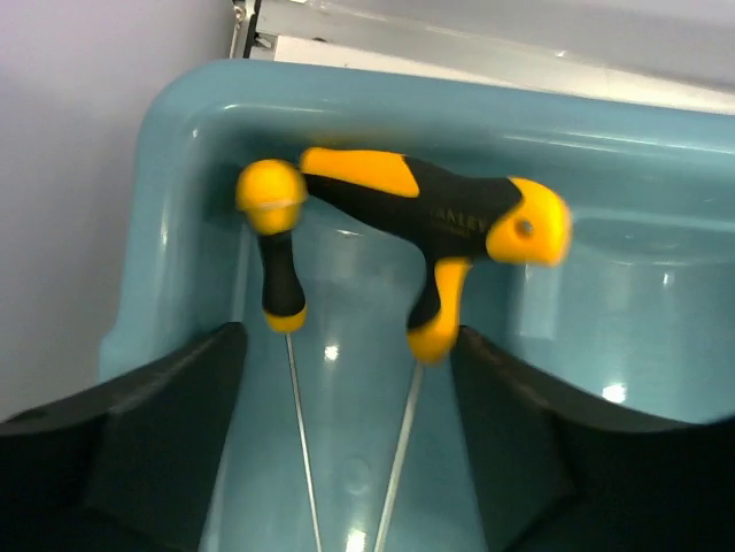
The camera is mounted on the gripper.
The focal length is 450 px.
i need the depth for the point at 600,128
About 13.2 cm from the camera.
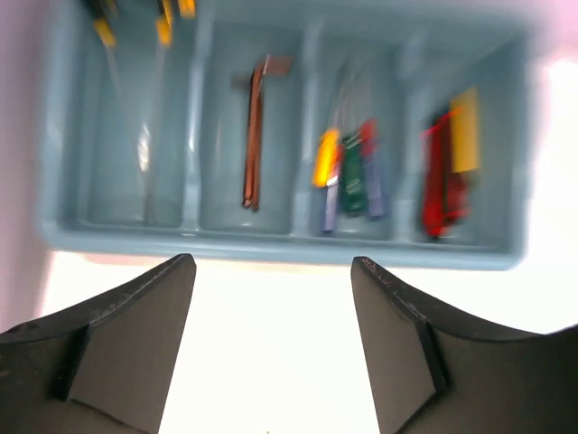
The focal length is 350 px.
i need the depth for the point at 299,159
About 44.8 cm from the camera.
